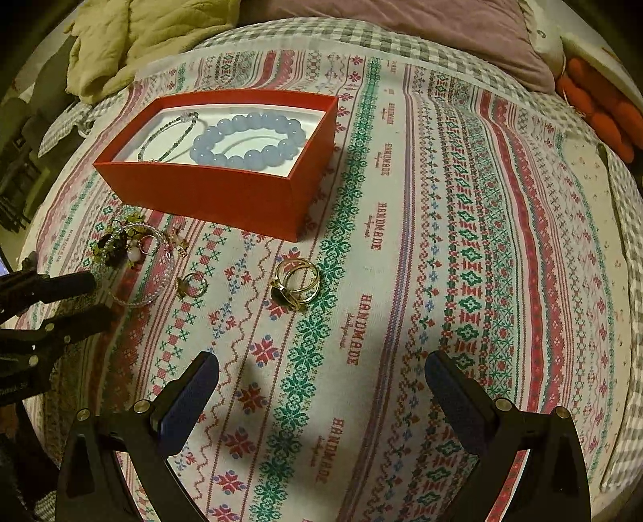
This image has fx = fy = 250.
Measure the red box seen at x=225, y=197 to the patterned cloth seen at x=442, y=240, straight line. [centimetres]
Roughly 13.9cm.
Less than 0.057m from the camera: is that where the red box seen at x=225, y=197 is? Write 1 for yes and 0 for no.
0
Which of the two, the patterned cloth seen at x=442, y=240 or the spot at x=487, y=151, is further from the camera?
The spot at x=487, y=151.
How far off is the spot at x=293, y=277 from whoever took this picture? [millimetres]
Roughly 147mm.
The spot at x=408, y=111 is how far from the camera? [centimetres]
Roughly 20.1cm.
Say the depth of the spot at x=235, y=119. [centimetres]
Roughly 14.3cm.
